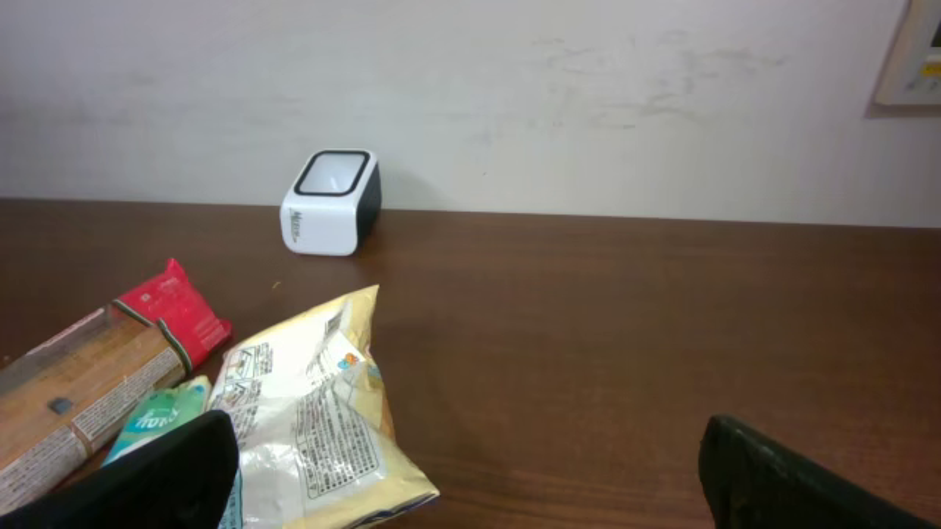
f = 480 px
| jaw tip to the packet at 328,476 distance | 16.2 centimeters. |
